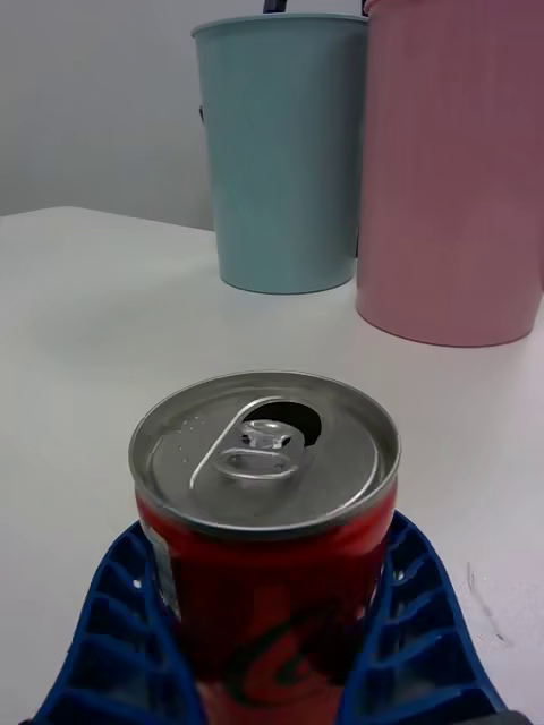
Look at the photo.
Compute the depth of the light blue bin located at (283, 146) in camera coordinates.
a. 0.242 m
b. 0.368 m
b
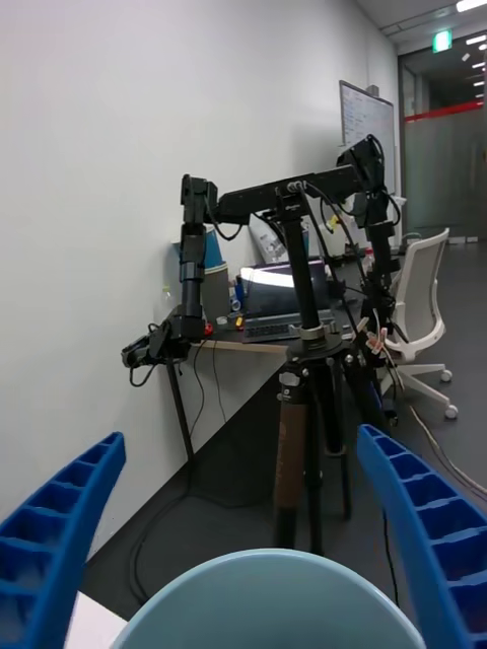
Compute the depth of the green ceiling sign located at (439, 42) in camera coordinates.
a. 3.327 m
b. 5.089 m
b
